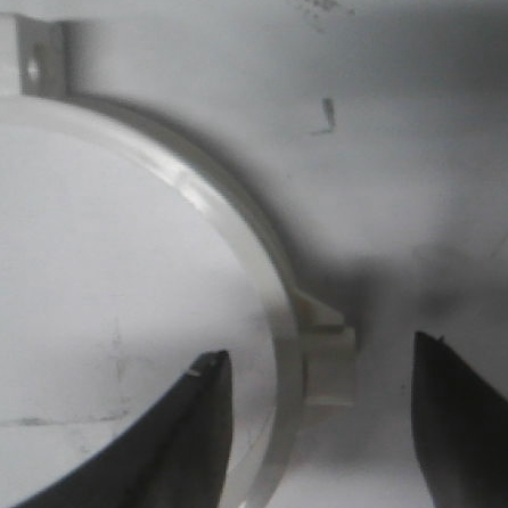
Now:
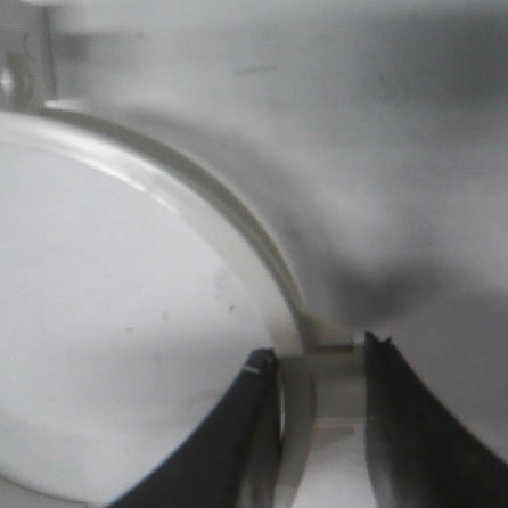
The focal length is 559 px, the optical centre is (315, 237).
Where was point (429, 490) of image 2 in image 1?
on the gripper
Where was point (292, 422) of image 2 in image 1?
moved
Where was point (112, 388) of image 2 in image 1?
out of view
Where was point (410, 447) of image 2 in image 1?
on the gripper
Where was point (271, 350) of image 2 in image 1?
on the gripper
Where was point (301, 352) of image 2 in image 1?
moved
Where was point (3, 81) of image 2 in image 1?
moved
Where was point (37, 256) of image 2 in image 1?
out of view
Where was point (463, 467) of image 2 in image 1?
on the gripper
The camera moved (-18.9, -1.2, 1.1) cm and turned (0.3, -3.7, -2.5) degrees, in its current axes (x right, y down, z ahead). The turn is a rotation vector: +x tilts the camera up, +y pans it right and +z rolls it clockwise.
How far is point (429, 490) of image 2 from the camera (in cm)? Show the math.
Same point in image 1: it moves with the camera, so can't triangulate
Estimated depth: about 6.8 cm
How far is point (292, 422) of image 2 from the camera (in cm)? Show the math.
Same point in image 1: it moved, so can't triangulate
Estimated depth: about 11.3 cm
